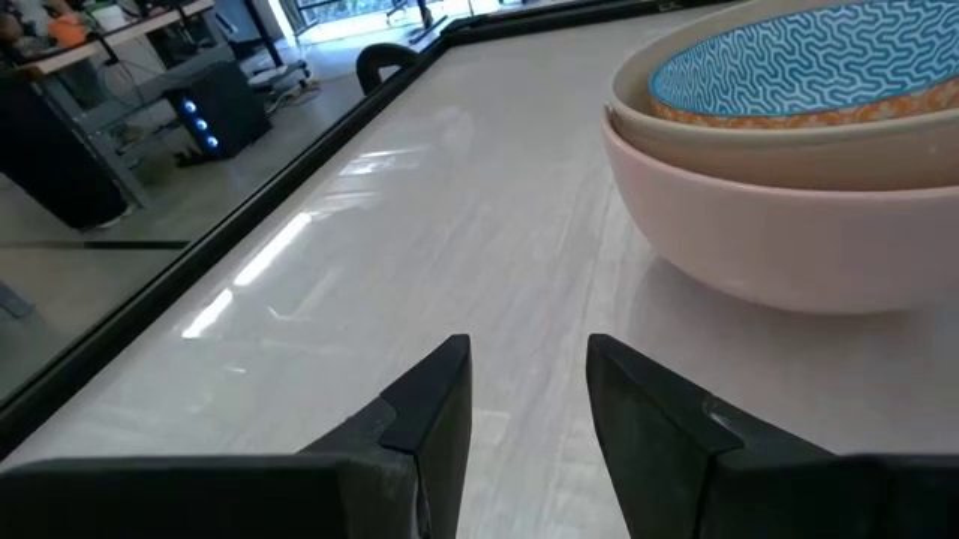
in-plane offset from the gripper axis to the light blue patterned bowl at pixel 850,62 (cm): right 16.0, then up 7.2
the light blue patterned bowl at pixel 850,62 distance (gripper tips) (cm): 23.0
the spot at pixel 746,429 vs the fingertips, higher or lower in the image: lower
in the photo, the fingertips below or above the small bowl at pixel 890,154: below
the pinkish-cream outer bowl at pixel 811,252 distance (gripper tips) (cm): 9.8
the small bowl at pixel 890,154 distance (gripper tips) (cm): 11.4
